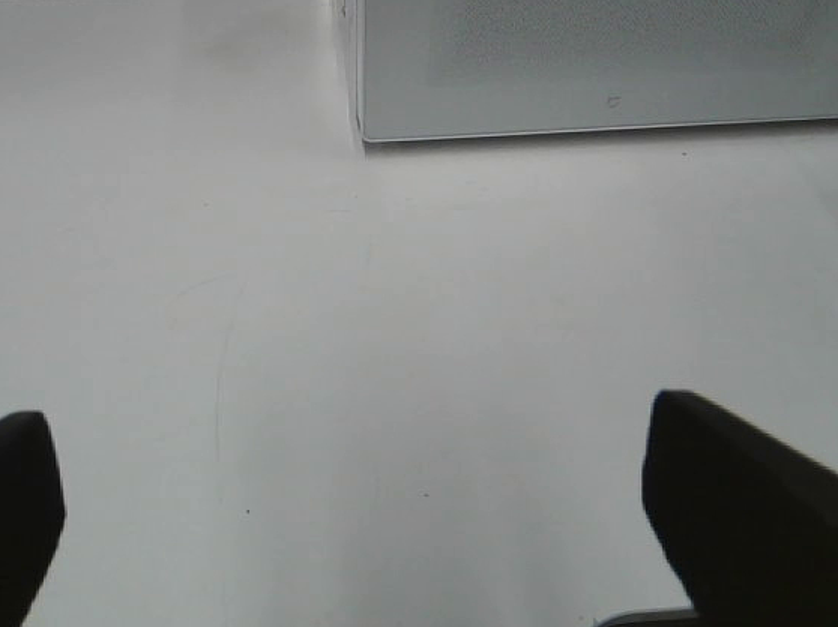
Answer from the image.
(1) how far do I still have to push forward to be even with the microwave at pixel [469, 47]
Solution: 0.405m.
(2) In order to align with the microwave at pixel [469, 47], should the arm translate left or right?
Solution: Right.
